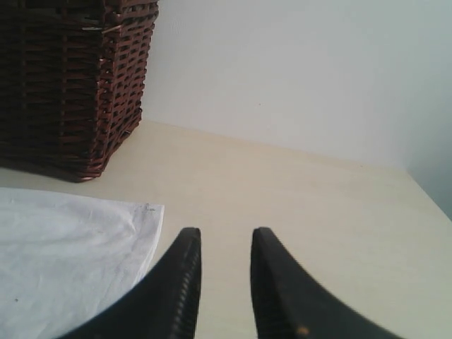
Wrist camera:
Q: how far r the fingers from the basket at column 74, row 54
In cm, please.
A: roughly 33.9 centimeters
